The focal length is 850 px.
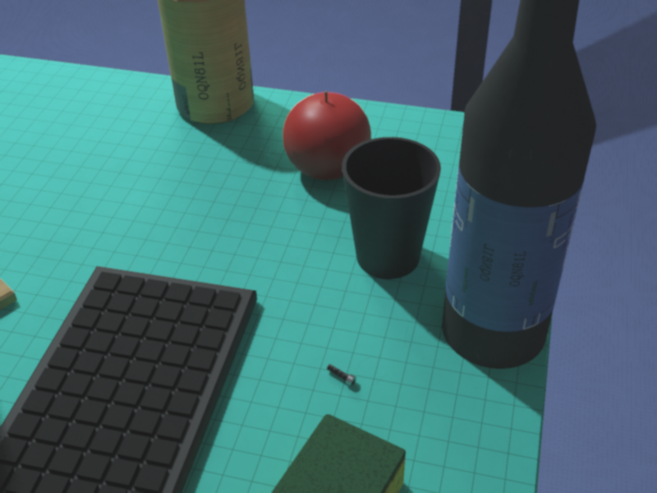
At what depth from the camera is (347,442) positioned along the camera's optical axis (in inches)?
20.33

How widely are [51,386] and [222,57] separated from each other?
340 mm

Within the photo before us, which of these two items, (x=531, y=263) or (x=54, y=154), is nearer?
(x=531, y=263)

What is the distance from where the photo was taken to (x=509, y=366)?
59.9 cm

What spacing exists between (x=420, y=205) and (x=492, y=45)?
2.08 m

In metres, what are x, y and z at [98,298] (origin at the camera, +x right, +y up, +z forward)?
(-0.170, -0.039, 0.634)

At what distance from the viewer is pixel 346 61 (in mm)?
2515

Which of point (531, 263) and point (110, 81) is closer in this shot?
point (531, 263)

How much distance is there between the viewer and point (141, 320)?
0.62 metres

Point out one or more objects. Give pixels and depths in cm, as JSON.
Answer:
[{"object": "bolt", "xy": [342, 375], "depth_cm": 59.2}, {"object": "cup", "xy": [385, 217], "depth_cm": 61.0}]

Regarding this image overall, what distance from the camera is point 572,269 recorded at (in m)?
1.87

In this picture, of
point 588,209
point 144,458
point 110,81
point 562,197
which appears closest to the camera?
point 562,197

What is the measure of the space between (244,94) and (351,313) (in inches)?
10.89

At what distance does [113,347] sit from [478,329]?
25.4 centimetres

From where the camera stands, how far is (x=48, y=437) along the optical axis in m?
0.55

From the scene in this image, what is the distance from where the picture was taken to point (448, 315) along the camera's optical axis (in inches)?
23.65

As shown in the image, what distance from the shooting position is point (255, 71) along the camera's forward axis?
248.3 cm

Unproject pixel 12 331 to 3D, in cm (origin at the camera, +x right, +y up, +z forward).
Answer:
(-23.5, -6.3, 63.5)
